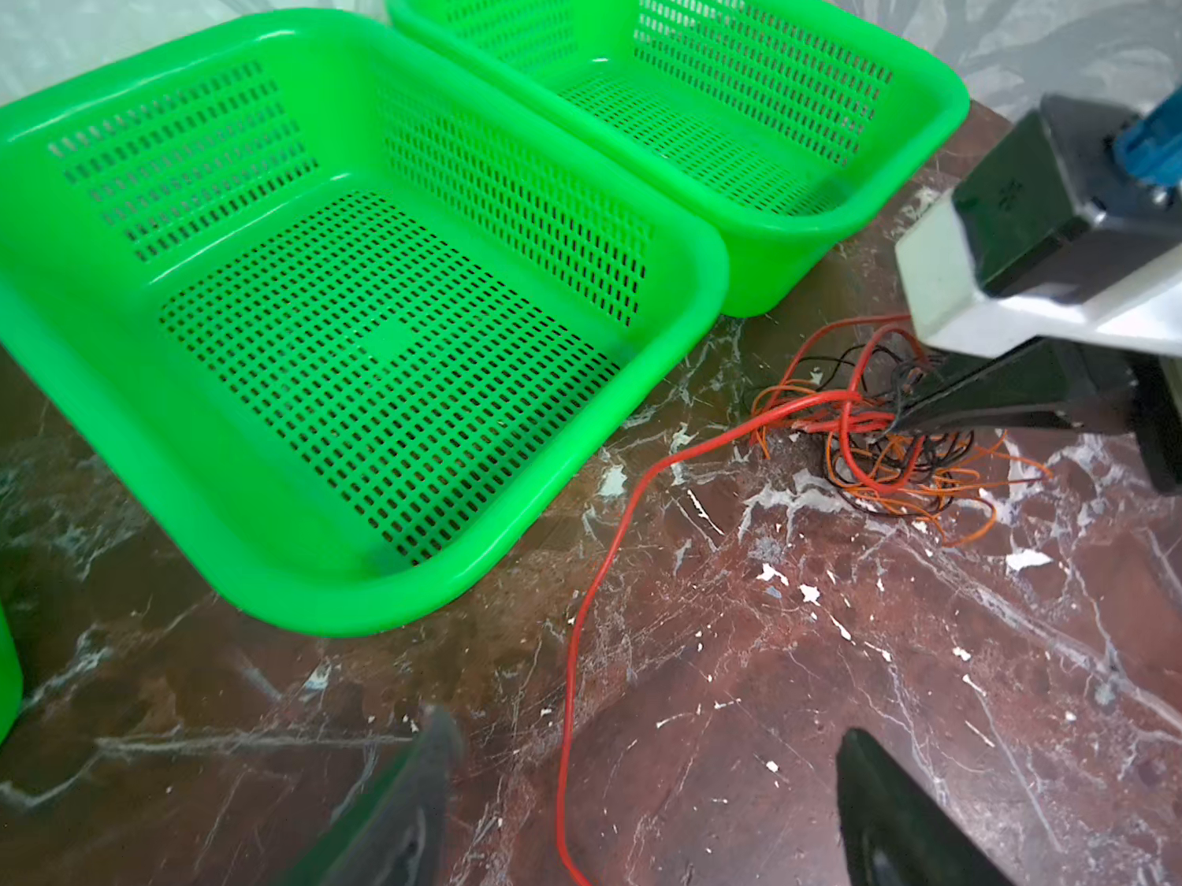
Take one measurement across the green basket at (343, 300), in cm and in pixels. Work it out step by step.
Real size ≈ 26.2 cm
Edges: (101, 454), (508, 100)
Size in the image = √((508 − 101)² + (454 − 100)²) = 539 px
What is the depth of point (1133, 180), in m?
0.104
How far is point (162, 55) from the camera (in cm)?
32.1
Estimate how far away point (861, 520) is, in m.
0.311
